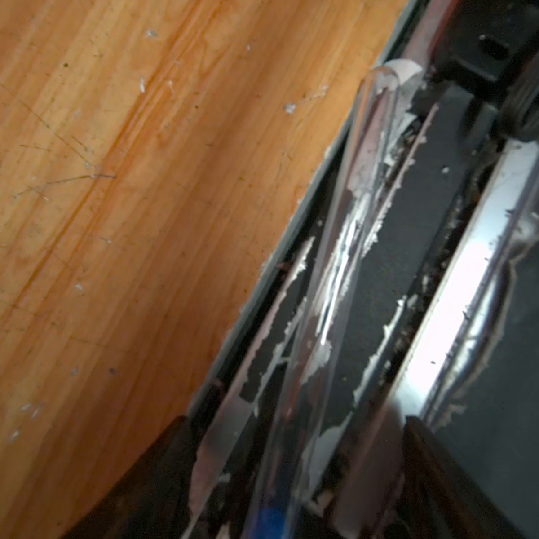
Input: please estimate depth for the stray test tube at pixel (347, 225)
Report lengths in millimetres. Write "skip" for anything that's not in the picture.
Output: Maybe 106 mm.
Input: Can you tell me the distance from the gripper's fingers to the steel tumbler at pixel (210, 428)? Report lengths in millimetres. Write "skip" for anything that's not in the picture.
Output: skip
